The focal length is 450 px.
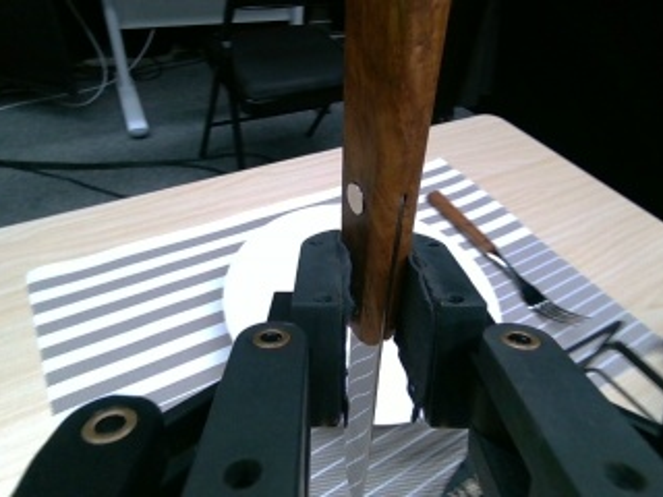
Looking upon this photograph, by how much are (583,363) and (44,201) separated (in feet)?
4.958

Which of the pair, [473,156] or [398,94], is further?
[473,156]

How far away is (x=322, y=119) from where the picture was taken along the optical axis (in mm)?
1731

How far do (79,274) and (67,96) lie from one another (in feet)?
5.996

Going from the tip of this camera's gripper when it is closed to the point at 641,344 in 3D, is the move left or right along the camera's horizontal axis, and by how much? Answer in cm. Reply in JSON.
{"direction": "right", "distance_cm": 25.3}

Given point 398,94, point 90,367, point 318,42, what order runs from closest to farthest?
point 398,94
point 90,367
point 318,42

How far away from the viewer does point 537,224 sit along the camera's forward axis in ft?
1.578

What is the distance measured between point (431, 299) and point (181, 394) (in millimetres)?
275

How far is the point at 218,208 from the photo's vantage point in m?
0.452

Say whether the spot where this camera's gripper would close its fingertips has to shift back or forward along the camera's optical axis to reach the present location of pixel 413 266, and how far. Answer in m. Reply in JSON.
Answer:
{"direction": "back", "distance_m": 0.024}

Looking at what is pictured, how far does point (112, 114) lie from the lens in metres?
1.769

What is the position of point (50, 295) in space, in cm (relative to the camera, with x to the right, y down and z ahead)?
(-22.3, 3.7, 35.7)

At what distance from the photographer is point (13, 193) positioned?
1.394 metres

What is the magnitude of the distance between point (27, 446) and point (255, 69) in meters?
1.061

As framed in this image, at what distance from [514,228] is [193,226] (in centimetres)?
32.7

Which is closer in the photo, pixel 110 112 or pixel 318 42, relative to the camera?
pixel 318 42

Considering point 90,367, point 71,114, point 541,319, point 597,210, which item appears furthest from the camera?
point 71,114

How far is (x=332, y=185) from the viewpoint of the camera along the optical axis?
499 millimetres

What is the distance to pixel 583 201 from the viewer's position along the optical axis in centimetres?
51.9

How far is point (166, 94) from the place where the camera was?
6.314 feet

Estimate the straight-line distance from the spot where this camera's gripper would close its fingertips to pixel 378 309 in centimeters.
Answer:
1.6

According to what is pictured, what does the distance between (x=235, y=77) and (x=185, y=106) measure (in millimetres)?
835

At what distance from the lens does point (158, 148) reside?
1.636m

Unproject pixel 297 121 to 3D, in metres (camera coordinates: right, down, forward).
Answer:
(-0.137, -0.512, 1.808)

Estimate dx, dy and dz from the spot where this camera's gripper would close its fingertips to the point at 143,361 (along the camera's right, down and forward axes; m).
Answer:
(-0.145, 0.074, 0.211)

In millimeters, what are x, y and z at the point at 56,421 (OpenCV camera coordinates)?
(-177, 111, 288)
